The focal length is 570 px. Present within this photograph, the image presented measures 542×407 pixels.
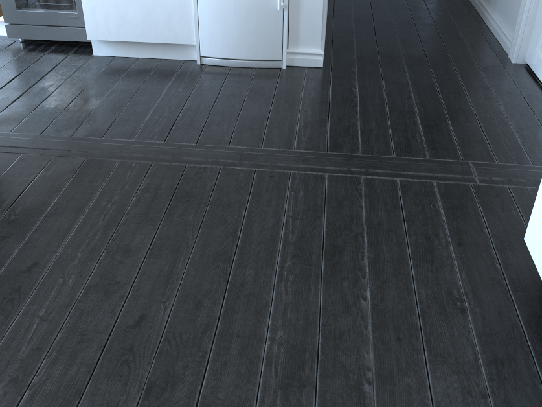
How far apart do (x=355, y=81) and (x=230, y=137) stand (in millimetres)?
1107

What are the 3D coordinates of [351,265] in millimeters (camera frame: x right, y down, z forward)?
(311, 238, 2245)

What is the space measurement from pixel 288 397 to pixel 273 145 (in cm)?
153

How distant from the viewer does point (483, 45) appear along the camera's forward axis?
4.33 metres

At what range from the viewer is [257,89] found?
360cm

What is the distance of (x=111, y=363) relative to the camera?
73.1 inches

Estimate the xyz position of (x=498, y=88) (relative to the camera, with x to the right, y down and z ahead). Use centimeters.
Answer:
(147, -74, 365)

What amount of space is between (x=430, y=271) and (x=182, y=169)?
4.17ft

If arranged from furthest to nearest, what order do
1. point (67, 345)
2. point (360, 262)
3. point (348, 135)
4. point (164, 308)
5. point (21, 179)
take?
point (348, 135)
point (21, 179)
point (360, 262)
point (164, 308)
point (67, 345)

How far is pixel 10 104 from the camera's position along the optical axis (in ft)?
11.1

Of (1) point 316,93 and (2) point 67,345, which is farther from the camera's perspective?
(1) point 316,93

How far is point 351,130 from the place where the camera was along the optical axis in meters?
3.16

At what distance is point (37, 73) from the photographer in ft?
12.4

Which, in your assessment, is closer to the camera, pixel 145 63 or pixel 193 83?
pixel 193 83

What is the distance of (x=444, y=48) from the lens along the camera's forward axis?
4.26m

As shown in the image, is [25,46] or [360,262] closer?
[360,262]

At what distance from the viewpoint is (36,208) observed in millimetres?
2529

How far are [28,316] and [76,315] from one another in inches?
6.6

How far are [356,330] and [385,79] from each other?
222cm

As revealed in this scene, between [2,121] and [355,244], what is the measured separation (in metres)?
2.15

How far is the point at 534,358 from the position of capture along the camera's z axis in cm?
190

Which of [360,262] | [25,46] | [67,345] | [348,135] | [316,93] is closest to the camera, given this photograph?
[67,345]

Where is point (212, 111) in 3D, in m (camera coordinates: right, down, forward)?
(-0.35, -0.55, 3.34)
